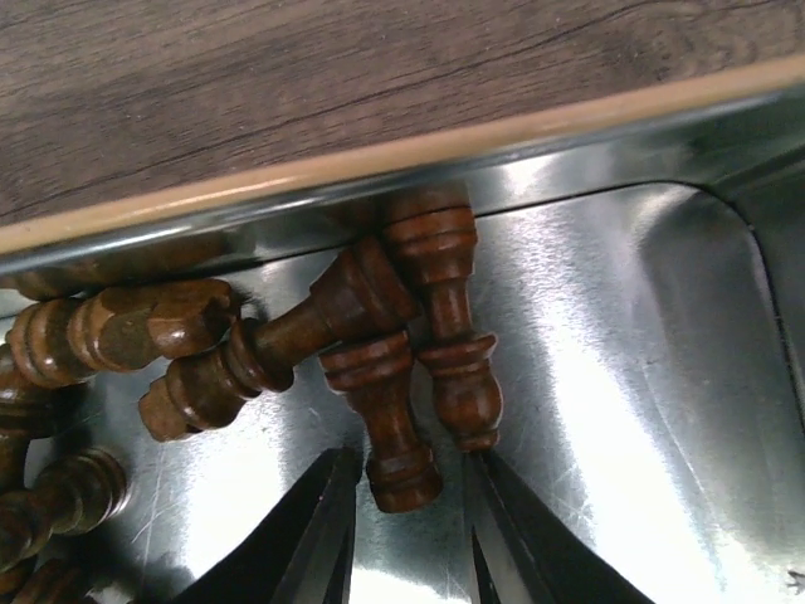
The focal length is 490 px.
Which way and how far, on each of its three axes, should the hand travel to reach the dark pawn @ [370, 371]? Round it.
left: 0.01m, up: 0.02m and forward: 0.00m
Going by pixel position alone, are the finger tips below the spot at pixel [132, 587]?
no
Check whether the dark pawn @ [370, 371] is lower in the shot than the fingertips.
no
